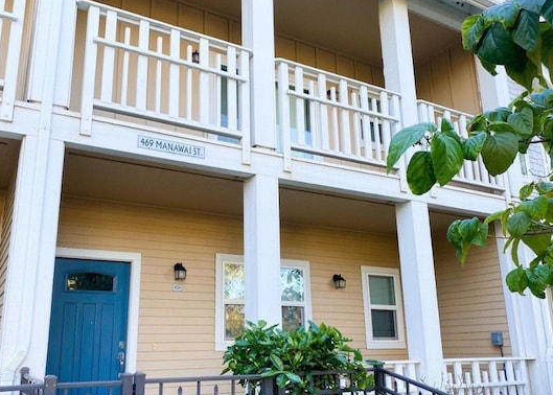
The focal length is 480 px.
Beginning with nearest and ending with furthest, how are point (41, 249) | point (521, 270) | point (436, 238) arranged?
1. point (521, 270)
2. point (41, 249)
3. point (436, 238)

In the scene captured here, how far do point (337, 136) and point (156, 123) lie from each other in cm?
218

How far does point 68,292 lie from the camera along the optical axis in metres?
5.25

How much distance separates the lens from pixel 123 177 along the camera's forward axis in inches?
196

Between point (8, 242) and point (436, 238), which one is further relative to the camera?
point (436, 238)

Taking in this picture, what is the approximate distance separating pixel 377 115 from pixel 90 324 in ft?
13.3

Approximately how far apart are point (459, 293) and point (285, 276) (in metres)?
2.78

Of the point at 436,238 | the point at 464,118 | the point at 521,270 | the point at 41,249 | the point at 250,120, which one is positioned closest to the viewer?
the point at 521,270

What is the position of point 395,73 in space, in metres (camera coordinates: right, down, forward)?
(1.48, -1.54, 6.16)

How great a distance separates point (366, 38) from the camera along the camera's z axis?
7.75 meters

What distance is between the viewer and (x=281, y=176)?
15.8ft

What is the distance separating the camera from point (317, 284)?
698 centimetres

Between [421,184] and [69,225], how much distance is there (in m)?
4.89

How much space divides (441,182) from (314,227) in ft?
19.5

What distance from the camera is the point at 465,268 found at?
24.4 feet

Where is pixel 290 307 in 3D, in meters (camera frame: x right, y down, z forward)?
(0.19, 1.54, 6.70)

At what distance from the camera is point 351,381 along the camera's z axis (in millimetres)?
3400

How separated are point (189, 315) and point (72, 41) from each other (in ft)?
11.0

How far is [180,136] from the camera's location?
4.37 metres

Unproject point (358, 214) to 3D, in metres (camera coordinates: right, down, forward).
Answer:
(1.12, 0.24, 6.70)

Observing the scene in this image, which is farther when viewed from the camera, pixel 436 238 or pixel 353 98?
pixel 436 238

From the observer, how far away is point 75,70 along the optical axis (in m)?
5.69

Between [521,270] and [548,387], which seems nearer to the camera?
[521,270]
